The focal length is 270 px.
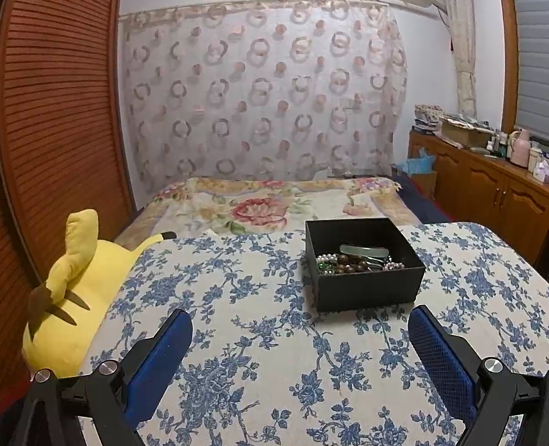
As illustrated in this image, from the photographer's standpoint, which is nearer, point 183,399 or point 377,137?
point 183,399

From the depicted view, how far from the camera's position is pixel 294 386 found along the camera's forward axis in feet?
0.708

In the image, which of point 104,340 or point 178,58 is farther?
point 178,58

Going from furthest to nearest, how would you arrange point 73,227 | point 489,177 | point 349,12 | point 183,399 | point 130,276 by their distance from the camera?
1. point 349,12
2. point 489,177
3. point 73,227
4. point 130,276
5. point 183,399

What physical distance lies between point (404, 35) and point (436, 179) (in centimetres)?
130.1

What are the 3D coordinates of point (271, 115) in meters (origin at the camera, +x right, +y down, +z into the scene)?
(-0.038, -0.840, 2.007)

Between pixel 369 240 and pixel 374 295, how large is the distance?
121 mm

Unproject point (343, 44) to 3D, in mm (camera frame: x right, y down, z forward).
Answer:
(504, -1423, 1754)

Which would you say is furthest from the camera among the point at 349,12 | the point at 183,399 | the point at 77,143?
the point at 349,12

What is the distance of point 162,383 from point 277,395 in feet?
0.555

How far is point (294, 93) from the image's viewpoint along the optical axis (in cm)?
193.6

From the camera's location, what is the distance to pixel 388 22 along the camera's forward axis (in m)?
1.634

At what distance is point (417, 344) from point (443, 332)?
0.019 metres

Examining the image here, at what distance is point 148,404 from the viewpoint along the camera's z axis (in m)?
0.065

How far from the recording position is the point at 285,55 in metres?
1.795

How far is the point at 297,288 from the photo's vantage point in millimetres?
341

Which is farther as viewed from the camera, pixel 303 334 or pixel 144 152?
pixel 144 152

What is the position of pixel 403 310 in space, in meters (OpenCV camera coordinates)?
(0.154, 0.106, 0.286)

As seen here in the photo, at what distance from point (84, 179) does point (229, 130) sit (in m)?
1.361

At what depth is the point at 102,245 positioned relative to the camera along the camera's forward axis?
0.569m

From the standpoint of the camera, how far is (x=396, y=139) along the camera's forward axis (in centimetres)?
214.2

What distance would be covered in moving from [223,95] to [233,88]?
91mm

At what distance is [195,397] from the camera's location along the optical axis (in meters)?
0.205
